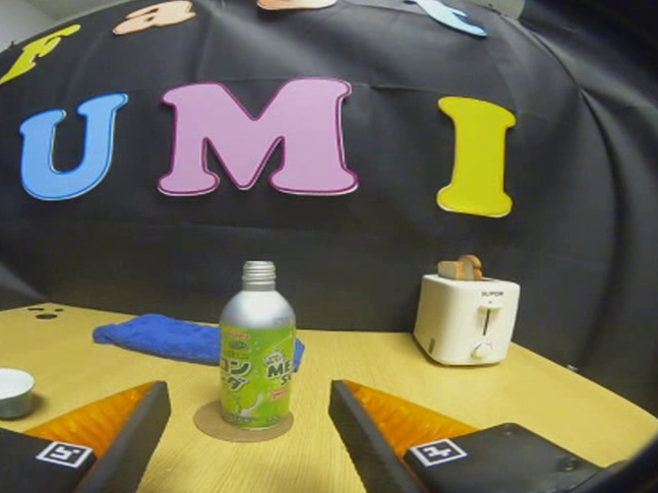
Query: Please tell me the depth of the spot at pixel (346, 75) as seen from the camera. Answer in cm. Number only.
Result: 56.1
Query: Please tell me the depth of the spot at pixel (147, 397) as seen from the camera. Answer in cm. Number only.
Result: 10.5
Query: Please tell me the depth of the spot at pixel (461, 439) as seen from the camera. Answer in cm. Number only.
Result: 8.0
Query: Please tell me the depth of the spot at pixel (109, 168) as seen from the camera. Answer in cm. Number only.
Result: 54.5
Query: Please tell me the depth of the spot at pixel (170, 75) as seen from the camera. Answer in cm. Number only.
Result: 53.4
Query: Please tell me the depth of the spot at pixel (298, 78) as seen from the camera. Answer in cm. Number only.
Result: 55.5
